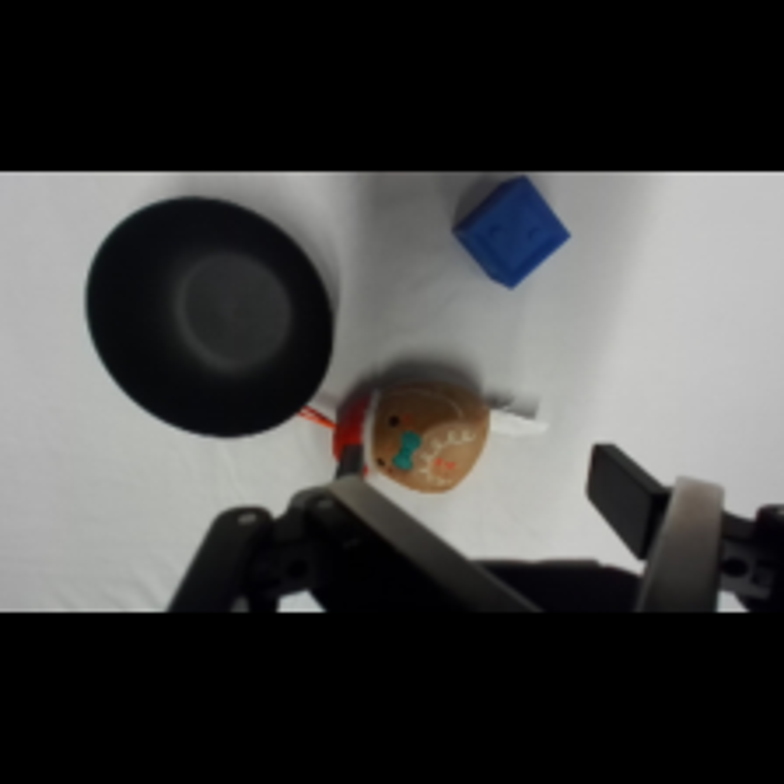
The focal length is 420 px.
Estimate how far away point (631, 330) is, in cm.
38.5
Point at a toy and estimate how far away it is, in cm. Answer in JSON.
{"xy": [425, 439], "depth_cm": 32.9}
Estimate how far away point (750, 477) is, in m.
0.447
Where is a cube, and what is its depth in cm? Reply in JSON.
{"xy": [512, 229], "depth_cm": 30.0}
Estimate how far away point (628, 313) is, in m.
0.378
